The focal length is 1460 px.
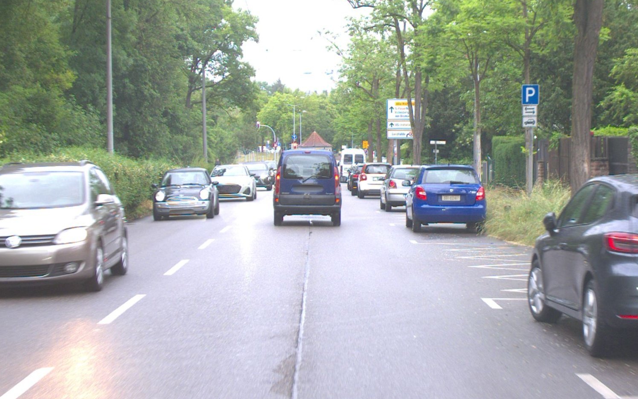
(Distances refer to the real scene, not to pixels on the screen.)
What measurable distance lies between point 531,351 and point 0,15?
42748 millimetres

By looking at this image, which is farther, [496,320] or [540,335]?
[496,320]

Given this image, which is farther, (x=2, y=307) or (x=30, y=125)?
(x=30, y=125)

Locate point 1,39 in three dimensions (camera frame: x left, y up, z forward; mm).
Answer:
(11298, 5636, 51911)

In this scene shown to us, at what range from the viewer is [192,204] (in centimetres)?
4058

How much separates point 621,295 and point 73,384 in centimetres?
417

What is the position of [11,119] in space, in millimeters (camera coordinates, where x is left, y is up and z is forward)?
(11529, 2961, 54801)

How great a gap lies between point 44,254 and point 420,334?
19.4ft

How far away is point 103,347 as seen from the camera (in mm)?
12191

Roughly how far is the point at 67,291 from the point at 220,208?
77.1 ft

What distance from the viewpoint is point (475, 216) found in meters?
31.5

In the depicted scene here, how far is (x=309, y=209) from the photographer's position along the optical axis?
3383cm

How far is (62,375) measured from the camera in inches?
414

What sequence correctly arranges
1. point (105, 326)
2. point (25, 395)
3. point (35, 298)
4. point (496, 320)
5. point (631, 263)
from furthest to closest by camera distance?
point (35, 298)
point (496, 320)
point (105, 326)
point (631, 263)
point (25, 395)

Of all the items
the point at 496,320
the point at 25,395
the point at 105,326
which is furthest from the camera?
the point at 496,320

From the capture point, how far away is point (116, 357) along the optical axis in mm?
11451

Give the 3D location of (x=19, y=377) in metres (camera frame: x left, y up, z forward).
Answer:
(2.14, -1.26, 10.46)

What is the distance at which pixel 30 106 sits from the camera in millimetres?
58517

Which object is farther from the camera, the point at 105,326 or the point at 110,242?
the point at 110,242

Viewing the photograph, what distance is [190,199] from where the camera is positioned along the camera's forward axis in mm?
40735

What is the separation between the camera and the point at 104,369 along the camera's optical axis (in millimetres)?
10842

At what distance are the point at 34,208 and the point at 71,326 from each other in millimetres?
4738

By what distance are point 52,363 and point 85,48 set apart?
225 ft
